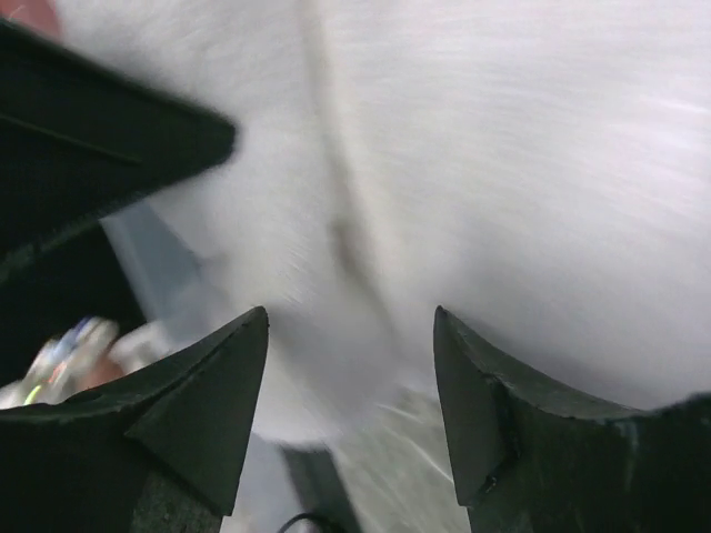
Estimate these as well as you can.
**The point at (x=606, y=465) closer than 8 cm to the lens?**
yep

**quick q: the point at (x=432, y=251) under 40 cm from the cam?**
yep

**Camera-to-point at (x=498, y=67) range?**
11.3 cm

